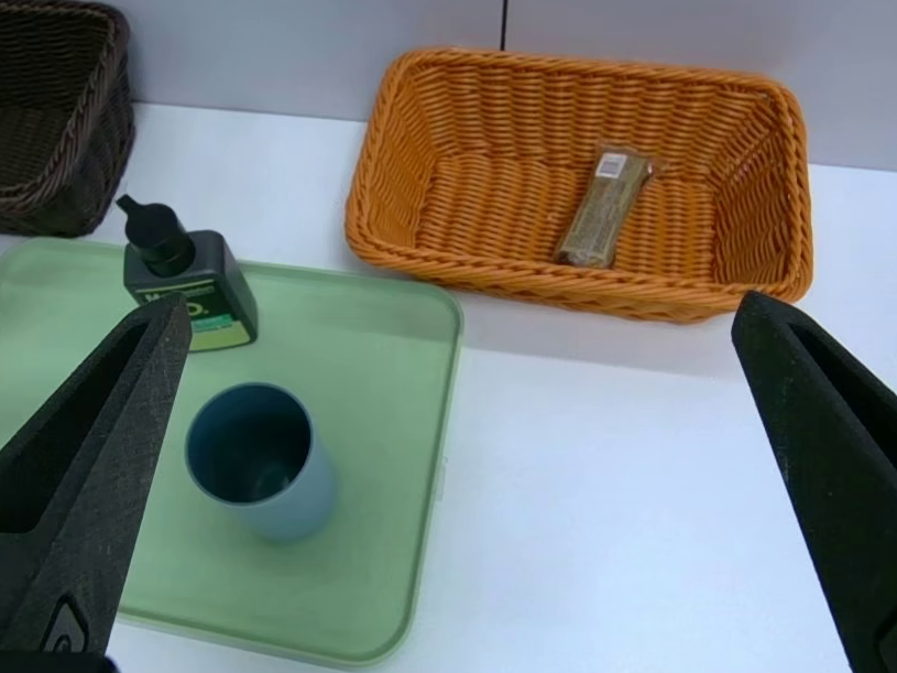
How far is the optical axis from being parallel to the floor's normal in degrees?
29
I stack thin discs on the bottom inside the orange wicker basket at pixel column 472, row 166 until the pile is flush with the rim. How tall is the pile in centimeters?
8.0
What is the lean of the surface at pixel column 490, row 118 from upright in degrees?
15
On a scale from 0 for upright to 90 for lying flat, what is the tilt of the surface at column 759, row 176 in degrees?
18
